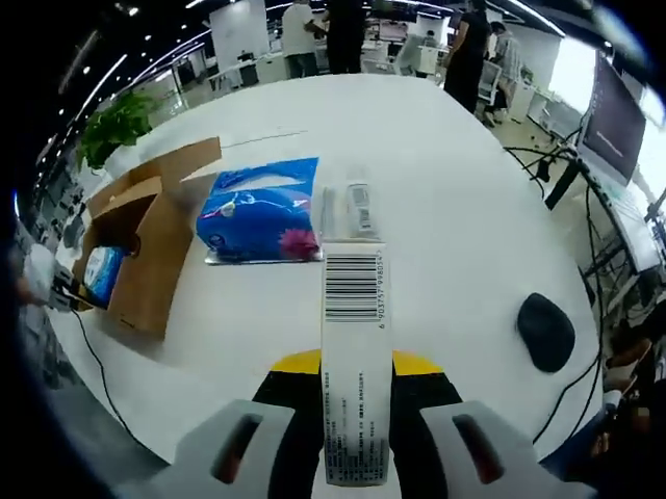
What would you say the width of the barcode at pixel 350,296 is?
A gripper closing on the barcode at pixel 350,296 needs an opening of about 0.8 inches.

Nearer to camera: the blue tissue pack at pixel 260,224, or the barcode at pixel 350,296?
Of the blue tissue pack at pixel 260,224 and the barcode at pixel 350,296, the lower depth value goes to the barcode.

